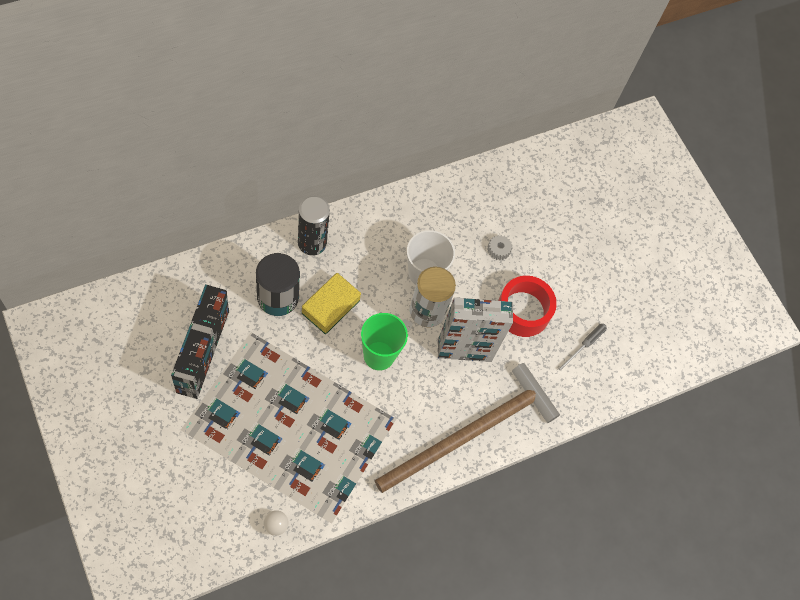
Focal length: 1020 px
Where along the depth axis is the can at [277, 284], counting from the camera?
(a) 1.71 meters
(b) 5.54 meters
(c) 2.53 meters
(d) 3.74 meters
(a) 1.71 meters
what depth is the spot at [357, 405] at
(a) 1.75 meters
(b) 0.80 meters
(a) 1.75 meters
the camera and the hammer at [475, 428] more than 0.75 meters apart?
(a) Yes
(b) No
(a) Yes
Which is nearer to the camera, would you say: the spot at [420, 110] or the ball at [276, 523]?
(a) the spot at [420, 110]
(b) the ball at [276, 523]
(b) the ball at [276, 523]
